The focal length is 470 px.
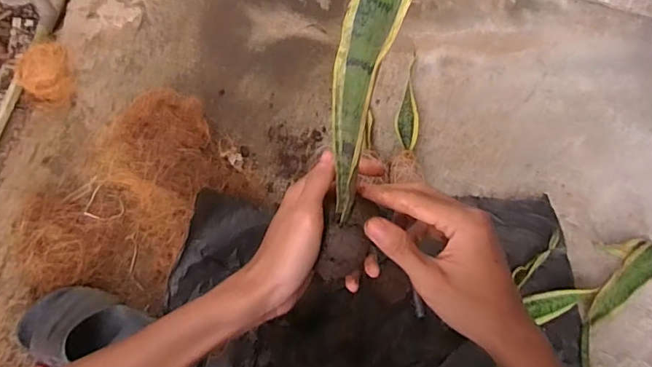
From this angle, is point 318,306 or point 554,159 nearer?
point 318,306

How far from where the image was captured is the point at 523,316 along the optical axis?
1.016 feet

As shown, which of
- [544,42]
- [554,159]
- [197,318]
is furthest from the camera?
[544,42]

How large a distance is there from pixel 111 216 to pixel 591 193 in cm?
86.4

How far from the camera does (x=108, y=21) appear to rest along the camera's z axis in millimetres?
1018

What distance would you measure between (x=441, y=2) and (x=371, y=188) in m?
0.89

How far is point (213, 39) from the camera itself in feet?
3.25

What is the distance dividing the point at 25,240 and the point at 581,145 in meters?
1.03

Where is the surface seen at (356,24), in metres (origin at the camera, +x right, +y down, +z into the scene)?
(0.016, -0.085, 0.242)

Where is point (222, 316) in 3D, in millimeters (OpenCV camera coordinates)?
(-70, 89, 328)

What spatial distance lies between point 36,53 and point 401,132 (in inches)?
27.33

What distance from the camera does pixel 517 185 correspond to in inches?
34.92

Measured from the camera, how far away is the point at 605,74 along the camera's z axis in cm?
100.1

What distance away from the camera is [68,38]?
0.98m

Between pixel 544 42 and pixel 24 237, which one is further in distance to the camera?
pixel 544 42

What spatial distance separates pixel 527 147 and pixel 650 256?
0.27 metres

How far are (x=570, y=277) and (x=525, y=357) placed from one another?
1.897 ft

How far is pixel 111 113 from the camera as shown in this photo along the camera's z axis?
0.92 meters

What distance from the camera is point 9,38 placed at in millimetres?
977

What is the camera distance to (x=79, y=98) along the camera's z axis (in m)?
0.93

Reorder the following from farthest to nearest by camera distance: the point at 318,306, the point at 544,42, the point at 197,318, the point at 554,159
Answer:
1. the point at 544,42
2. the point at 554,159
3. the point at 318,306
4. the point at 197,318

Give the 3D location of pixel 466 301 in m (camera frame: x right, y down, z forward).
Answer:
(0.092, 0.075, 0.312)
